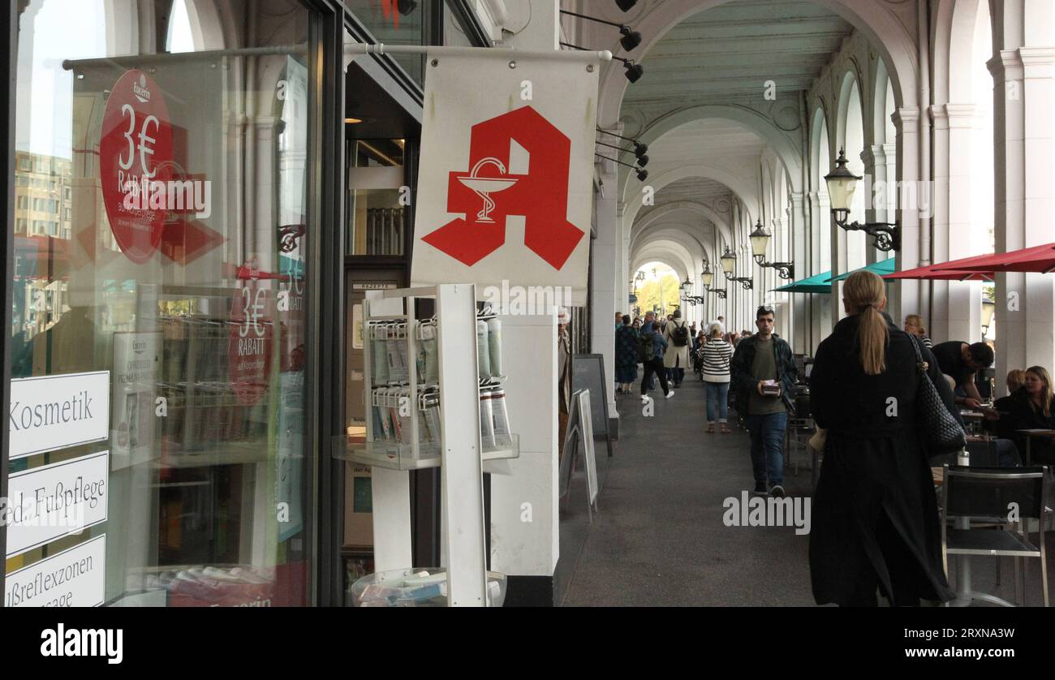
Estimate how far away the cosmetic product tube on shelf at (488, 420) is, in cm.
289.3
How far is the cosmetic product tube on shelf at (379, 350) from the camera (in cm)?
287.9
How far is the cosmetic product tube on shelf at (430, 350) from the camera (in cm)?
277.7
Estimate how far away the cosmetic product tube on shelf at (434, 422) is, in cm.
278.9
